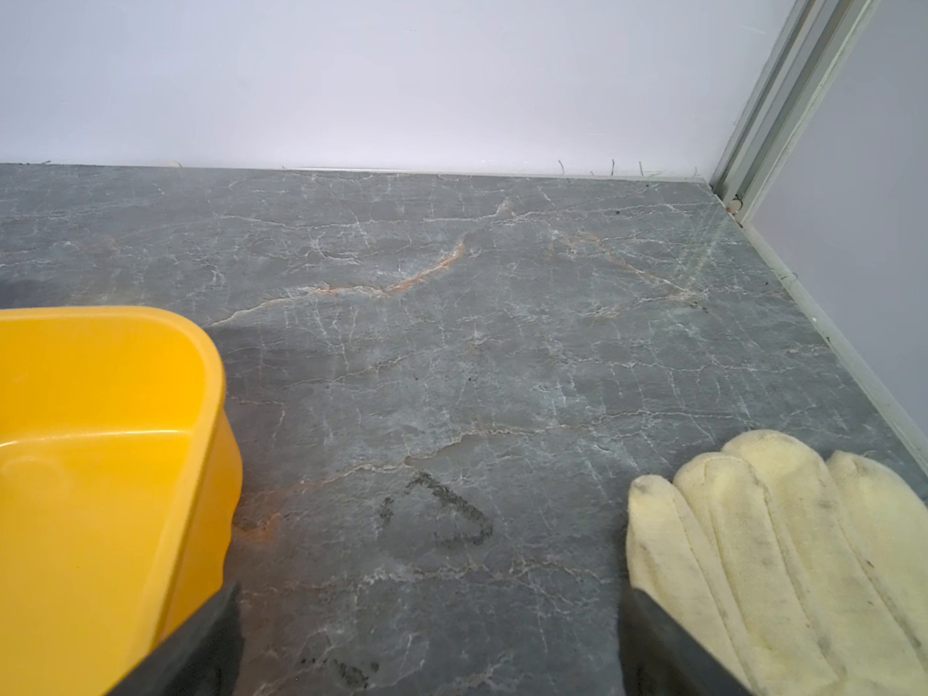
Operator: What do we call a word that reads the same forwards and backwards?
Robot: A word that reads the same both ways is called a palindrome.
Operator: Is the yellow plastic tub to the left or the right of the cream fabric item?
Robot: Left
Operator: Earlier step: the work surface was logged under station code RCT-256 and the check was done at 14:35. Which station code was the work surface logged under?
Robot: Station code RCT-256
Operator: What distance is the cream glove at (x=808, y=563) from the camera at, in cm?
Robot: 16.7 cm.
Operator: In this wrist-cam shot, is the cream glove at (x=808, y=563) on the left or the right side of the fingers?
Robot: Right.
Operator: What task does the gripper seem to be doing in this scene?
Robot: Probably tidying items into a container
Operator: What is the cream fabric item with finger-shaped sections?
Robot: It is a glove.
